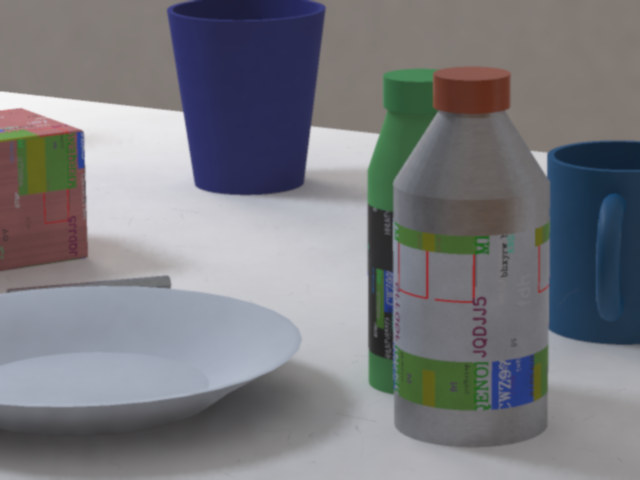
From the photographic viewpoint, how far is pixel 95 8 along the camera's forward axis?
13.120 feet

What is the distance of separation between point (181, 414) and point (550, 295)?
0.21 metres

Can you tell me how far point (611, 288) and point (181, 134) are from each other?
0.55 meters

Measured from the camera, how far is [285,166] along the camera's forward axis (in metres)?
1.46

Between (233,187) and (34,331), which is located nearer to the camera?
(34,331)

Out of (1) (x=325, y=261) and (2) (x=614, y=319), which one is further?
(1) (x=325, y=261)

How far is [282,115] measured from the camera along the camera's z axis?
1.45 meters

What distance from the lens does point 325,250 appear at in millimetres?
1334

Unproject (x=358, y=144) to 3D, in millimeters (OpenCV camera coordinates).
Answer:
(23, -57, 1586)

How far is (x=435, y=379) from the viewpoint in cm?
102.4

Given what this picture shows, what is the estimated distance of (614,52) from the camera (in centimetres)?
422.2

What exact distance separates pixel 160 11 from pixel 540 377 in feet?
9.95

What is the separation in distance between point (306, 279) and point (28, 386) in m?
0.22

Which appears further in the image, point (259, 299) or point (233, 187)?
point (233, 187)

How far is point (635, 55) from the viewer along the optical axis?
4.23 m

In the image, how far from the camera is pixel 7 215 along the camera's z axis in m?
1.29

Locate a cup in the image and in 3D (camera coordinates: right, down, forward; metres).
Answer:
(247, 90), at (-0.039, -0.081, 1.434)

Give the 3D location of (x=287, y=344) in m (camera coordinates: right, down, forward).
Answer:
(-0.013, 0.043, 1.091)
